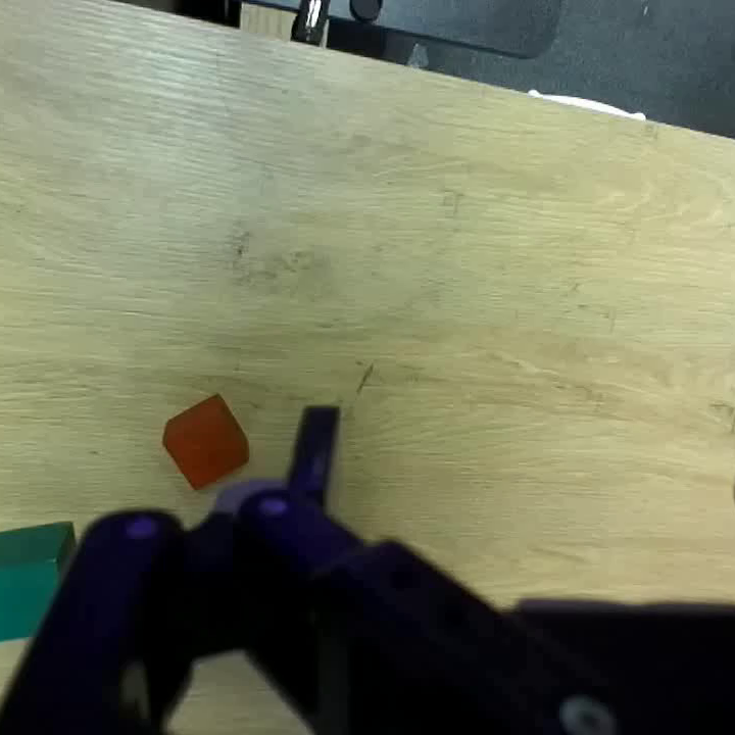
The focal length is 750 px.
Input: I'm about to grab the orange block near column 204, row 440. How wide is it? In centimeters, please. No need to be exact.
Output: 5 cm.
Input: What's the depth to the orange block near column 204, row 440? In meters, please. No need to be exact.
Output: 0.50 m.
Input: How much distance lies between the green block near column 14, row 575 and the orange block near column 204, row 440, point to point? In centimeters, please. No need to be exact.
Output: 14 cm.
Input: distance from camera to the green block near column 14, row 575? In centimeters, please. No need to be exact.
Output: 46 cm.
